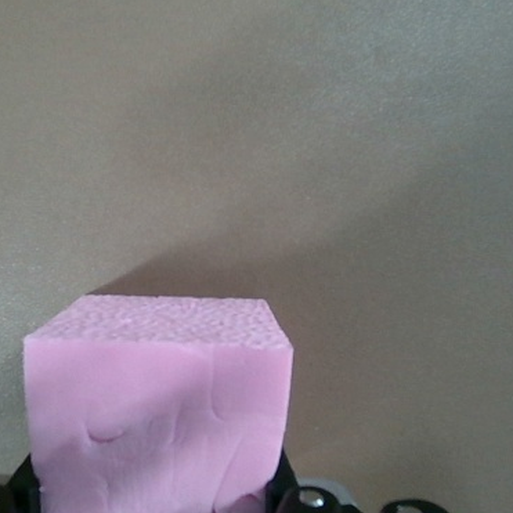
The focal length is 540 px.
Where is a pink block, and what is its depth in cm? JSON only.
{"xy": [158, 394], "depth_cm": 11.9}
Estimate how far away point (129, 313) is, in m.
0.15
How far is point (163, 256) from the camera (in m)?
0.18
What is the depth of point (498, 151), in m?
0.17
